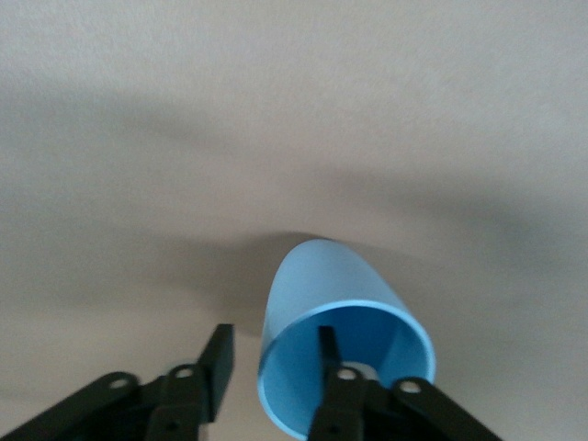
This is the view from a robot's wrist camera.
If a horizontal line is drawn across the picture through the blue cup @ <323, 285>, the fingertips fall below it.
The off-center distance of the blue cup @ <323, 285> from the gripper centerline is 22 millimeters right.
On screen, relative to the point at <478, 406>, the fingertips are higher.
